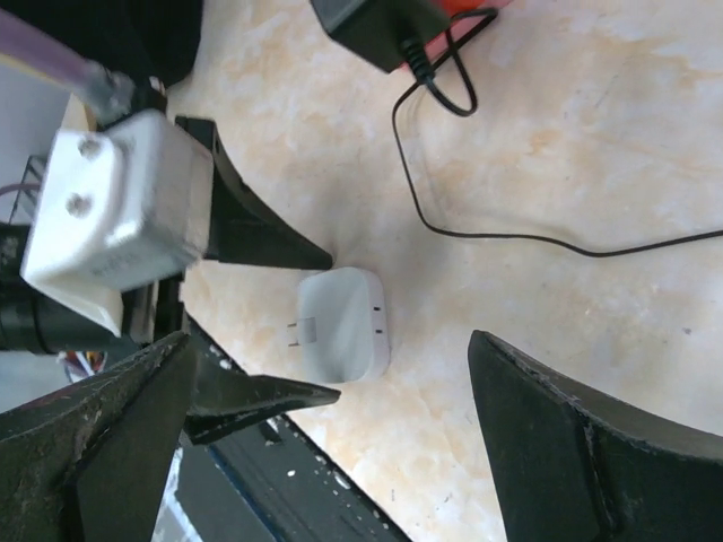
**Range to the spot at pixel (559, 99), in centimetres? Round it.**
24

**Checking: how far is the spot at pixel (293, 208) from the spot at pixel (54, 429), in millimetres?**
265

